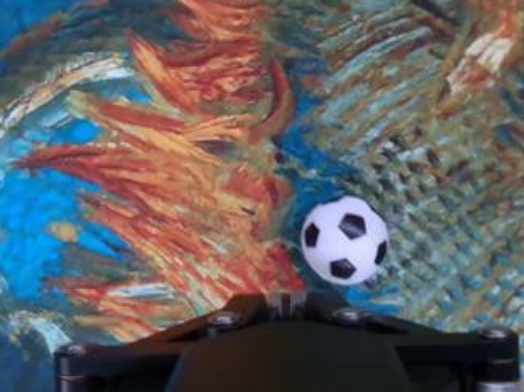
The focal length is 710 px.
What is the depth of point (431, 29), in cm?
30.4
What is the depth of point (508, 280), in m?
0.31
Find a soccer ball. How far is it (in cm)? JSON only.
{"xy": [345, 242], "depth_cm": 27.6}
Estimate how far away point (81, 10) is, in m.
0.30
